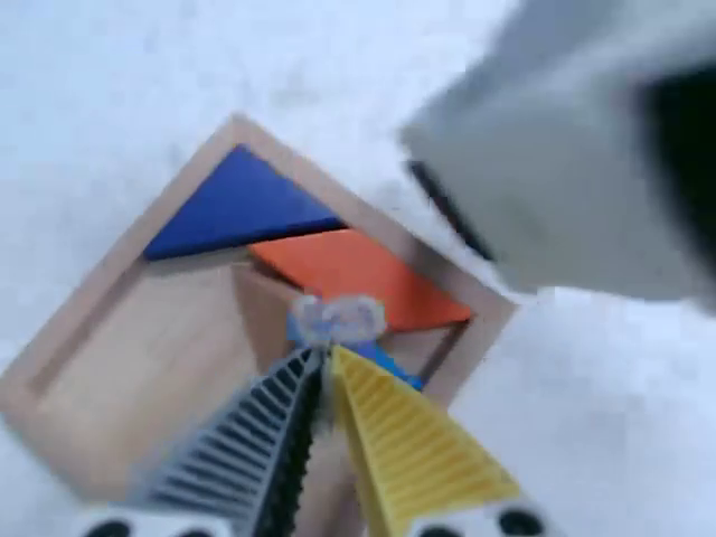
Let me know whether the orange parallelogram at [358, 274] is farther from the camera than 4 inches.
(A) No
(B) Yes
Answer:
(B) Yes
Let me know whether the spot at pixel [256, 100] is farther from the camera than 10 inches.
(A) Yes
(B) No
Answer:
(B) No
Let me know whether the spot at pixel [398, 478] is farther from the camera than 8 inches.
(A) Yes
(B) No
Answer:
(B) No
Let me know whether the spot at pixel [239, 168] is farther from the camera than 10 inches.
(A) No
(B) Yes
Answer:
(A) No
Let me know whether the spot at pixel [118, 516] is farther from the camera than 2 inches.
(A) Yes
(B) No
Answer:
(A) Yes
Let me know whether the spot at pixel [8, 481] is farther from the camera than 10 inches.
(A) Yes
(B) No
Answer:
(B) No
